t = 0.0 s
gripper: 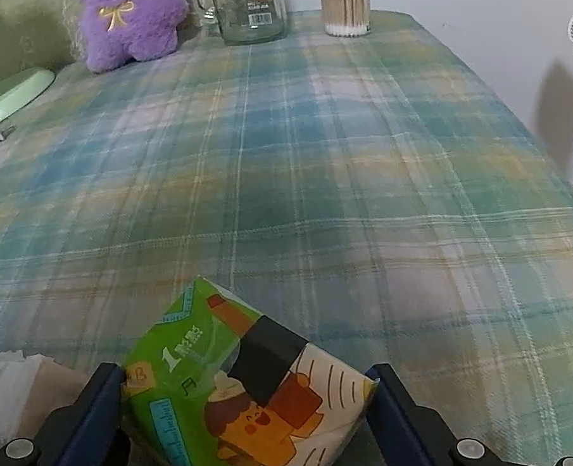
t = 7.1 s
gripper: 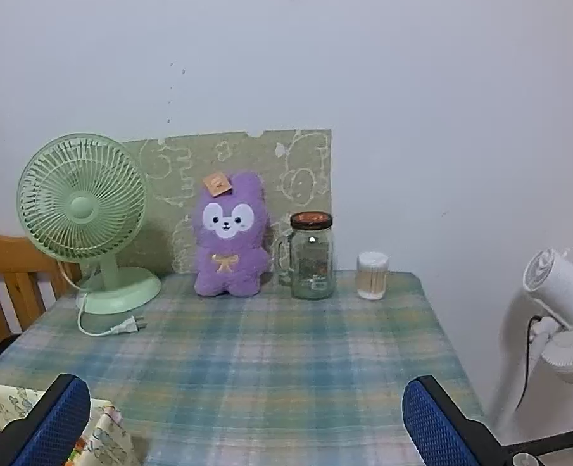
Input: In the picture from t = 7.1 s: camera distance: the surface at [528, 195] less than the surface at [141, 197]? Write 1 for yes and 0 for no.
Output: 0
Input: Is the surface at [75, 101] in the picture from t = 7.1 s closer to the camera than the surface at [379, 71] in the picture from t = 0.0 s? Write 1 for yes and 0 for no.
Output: 0
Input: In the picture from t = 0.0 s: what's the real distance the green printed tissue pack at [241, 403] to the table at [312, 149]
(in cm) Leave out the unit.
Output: 16.7
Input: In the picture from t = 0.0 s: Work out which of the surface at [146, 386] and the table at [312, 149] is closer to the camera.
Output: surface at [146, 386]
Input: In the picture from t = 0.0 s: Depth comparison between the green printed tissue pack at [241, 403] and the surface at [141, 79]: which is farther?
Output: surface at [141, 79]
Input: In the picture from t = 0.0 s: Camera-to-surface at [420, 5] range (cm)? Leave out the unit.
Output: 46.7
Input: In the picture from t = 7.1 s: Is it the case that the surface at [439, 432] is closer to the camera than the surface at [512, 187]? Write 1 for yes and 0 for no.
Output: 1
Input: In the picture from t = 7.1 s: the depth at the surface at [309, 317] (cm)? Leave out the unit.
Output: 62.1
